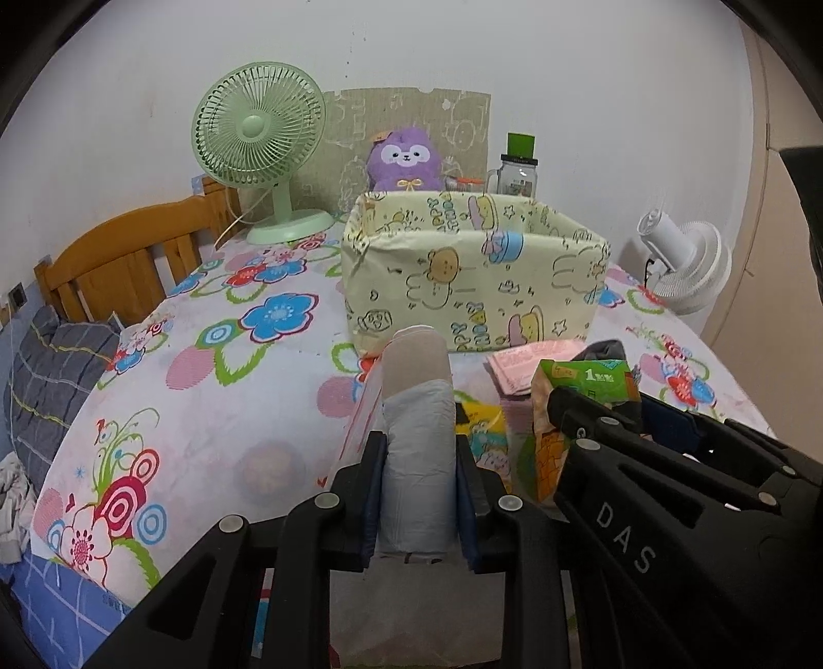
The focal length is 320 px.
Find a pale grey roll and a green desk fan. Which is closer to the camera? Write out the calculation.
Pale grey roll: pixel (419, 474), depth ≈ 9.5 cm
Green desk fan: pixel (257, 139), depth ≈ 33.4 cm
Compare the depths: 9.5 < 33.4
Closer: pale grey roll
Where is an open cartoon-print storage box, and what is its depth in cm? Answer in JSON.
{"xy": [478, 288], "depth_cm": 20.5}
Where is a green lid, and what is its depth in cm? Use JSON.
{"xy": [521, 146], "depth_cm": 45.7}
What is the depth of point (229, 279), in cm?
37.6
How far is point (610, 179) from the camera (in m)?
0.607
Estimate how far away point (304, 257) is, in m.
0.421
